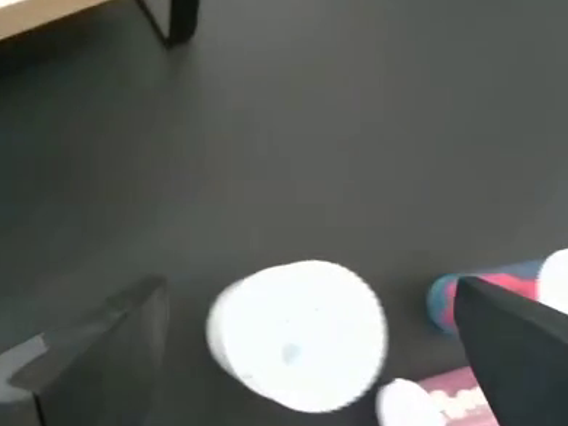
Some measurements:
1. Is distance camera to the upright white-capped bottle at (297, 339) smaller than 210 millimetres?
yes
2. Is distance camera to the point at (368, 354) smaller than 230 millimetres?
yes
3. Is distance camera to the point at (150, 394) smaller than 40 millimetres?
no
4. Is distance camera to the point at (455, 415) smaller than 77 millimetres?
no
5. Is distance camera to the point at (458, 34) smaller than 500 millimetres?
yes
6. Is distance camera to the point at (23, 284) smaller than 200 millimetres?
yes
